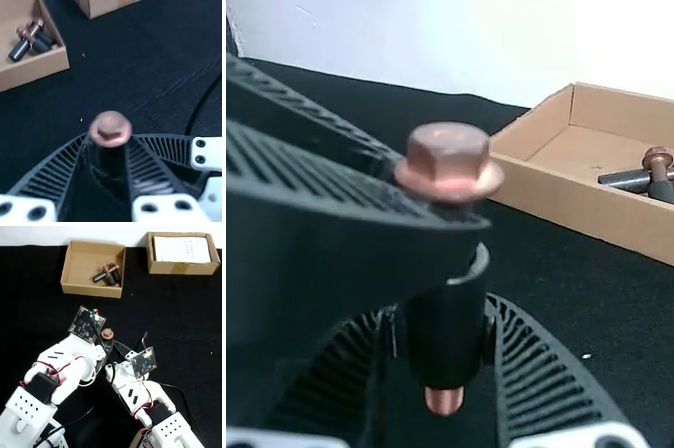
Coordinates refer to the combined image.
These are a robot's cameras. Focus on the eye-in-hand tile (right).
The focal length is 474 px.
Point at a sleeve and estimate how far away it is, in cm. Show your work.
Position in the image: (440, 329)
Edge pixels: (403, 314), (484, 318)
Span in the image = √((484 − 403)² + (318 − 314)²) = 81 px
Actual span ≈ 2.0 cm
Distance = focal length × actual span / span in the image = 474 × 2.0 / 81 = 11.7 cm
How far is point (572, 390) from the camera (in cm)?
9.1
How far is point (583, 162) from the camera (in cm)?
39.0
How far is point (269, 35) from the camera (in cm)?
62.8
